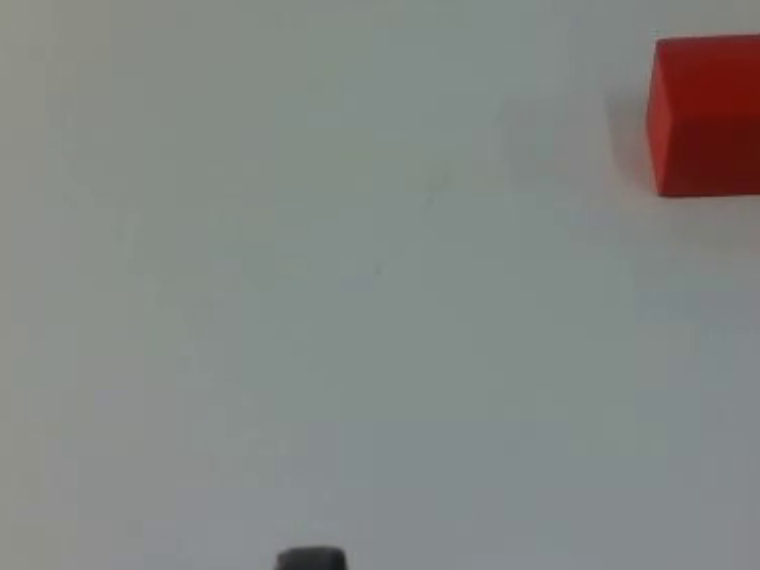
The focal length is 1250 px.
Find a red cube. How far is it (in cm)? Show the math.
Pixel: (722, 111)
Endpoints: (722, 35), (722, 195)
Apparent span = 195 − 35 = 160 px
Real span ≈ 6.6 cm
Distance from the camera = focal length × real span / apparent span = 1250 × 6.6 / 160 = 51.6 cm
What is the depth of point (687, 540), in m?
0.43
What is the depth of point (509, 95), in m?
0.59
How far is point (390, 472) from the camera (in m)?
0.46
